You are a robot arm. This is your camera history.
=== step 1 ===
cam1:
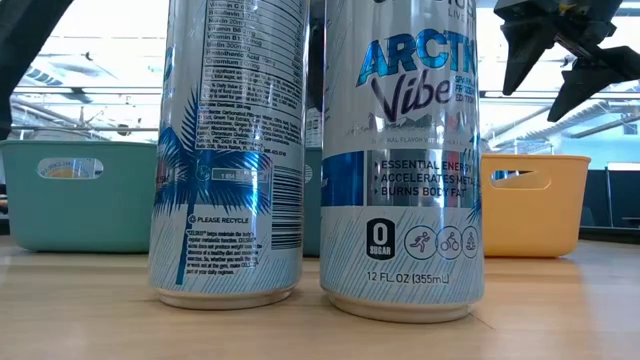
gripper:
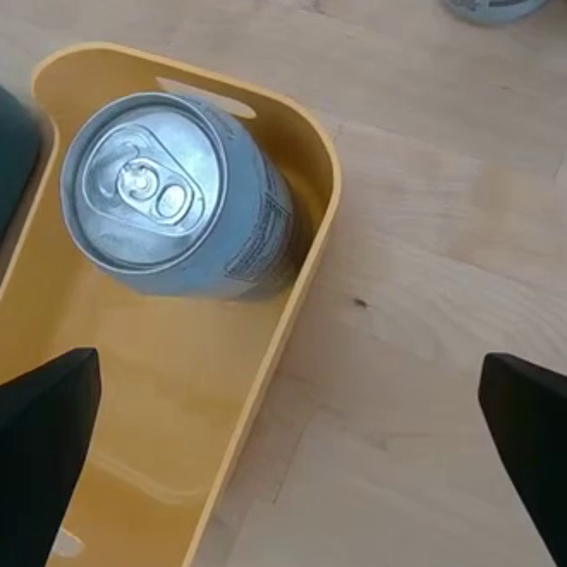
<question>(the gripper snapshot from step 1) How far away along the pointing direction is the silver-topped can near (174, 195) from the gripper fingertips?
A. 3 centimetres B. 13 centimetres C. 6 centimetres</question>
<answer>C</answer>
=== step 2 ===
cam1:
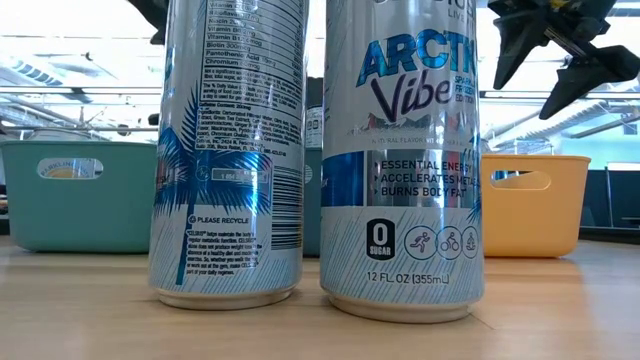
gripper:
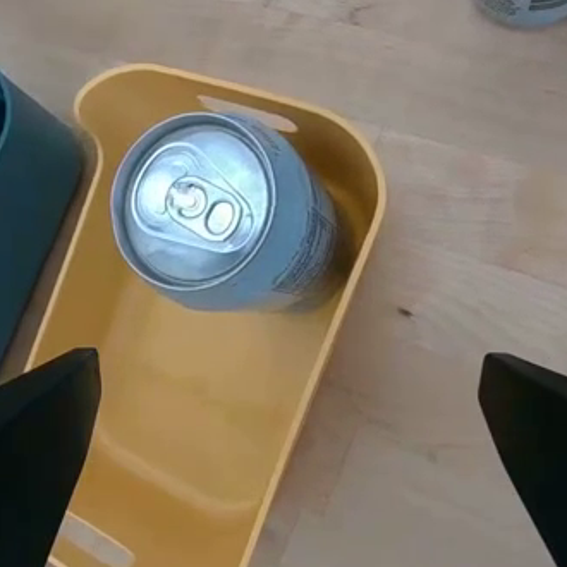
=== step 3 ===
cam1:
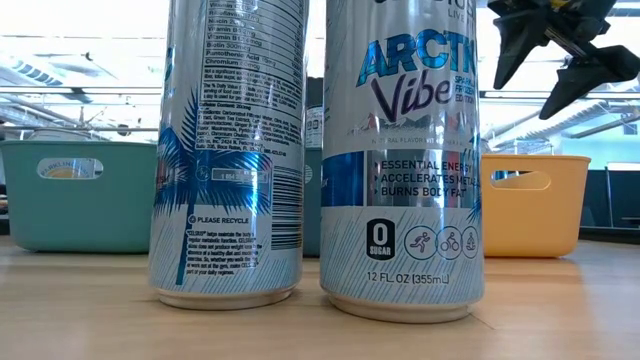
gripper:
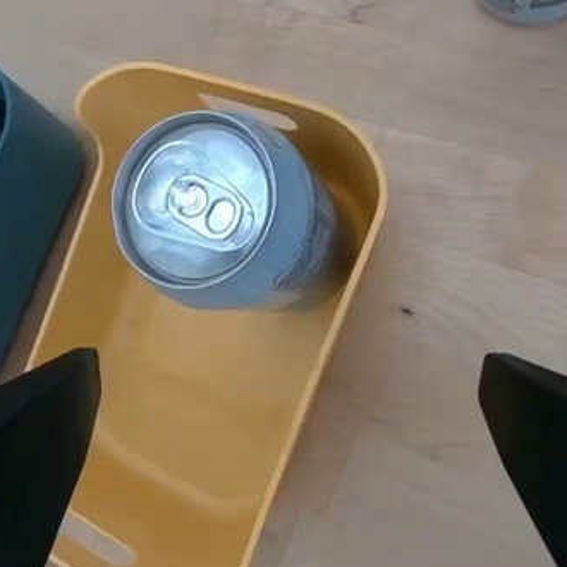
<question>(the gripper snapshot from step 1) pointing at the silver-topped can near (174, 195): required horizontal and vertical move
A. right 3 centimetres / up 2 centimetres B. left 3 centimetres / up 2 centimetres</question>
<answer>B</answer>
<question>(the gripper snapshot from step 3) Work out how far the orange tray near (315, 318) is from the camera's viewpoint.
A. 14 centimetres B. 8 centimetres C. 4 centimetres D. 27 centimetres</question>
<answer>D</answer>
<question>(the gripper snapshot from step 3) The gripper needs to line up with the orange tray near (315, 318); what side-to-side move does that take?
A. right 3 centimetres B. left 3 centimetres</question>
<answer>A</answer>
